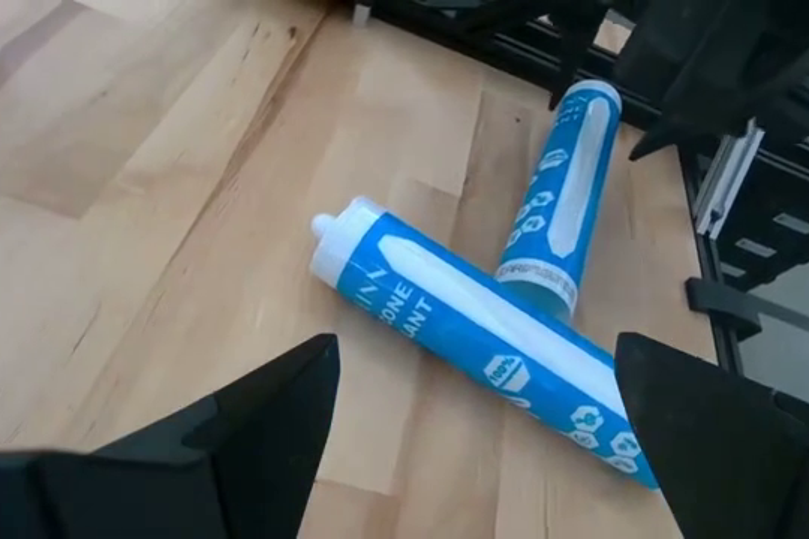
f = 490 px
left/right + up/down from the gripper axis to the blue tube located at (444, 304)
left by 0.7 cm, then down by 3.5 cm
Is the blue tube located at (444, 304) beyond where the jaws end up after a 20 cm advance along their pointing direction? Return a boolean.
false
